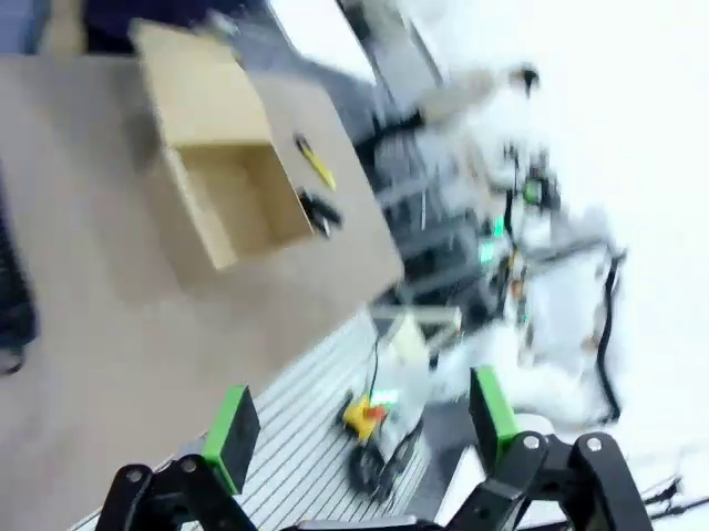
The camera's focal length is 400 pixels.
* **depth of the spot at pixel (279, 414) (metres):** 0.779
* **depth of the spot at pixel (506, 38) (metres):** 3.397
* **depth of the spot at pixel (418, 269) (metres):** 2.979
